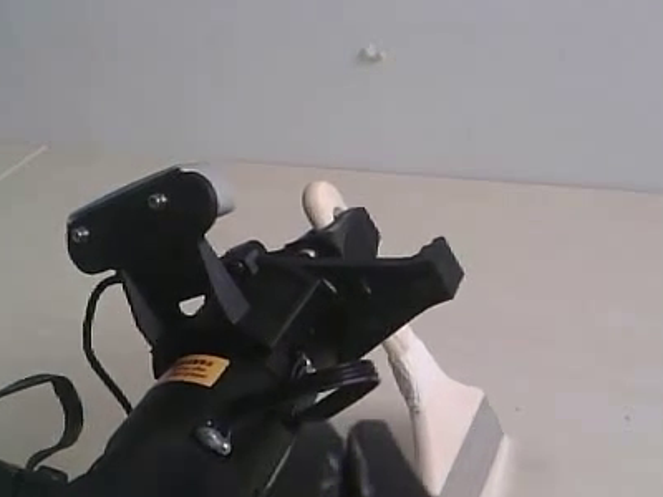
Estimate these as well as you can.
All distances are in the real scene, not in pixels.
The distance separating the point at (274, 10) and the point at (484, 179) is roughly 9.6 inches.
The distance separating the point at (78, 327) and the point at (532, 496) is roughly 15.8 inches.
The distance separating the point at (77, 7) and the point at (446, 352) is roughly 20.9 inches.
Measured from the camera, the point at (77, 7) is 32.9 inches away.
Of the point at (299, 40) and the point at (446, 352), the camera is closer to the point at (446, 352).
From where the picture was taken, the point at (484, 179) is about 29.5 inches away.
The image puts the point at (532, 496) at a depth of 18.4 inches.
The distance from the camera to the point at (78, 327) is 27.1 inches.
